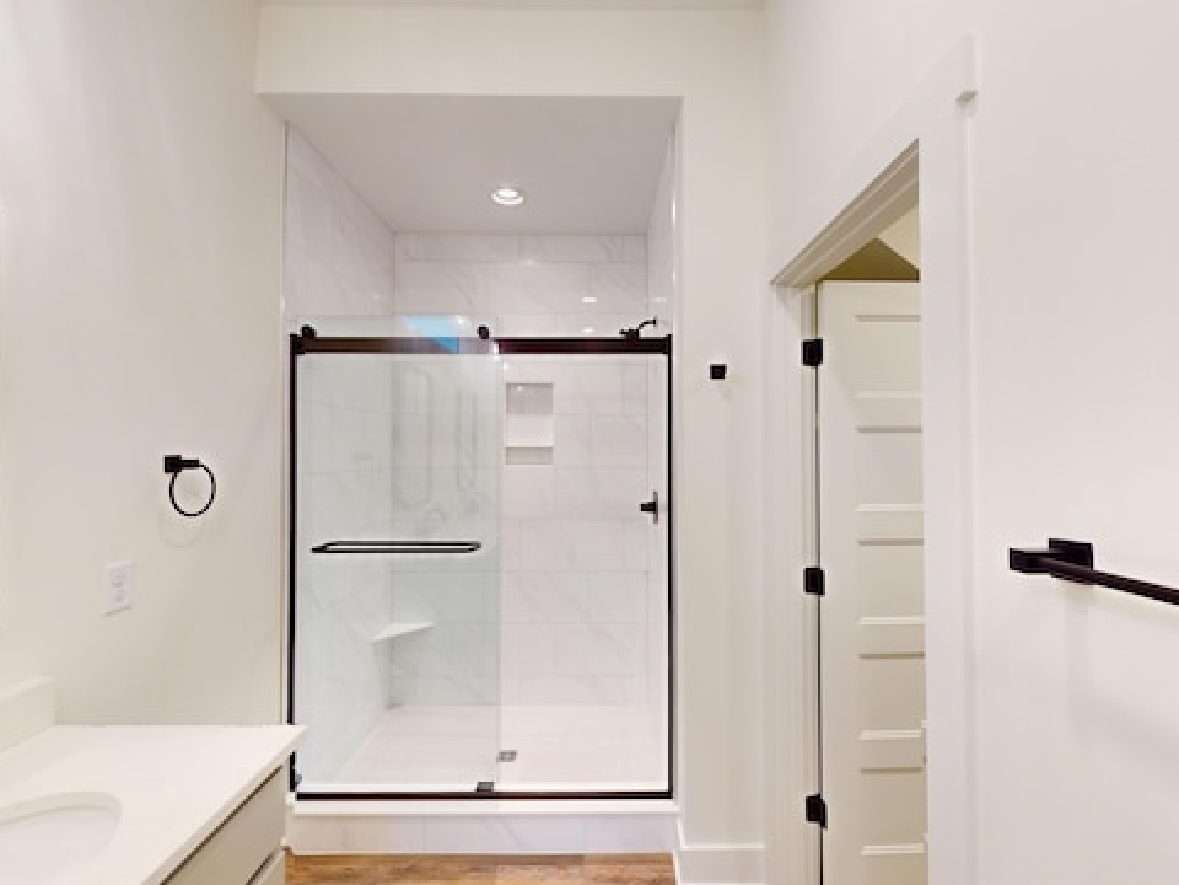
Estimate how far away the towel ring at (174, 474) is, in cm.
180.1
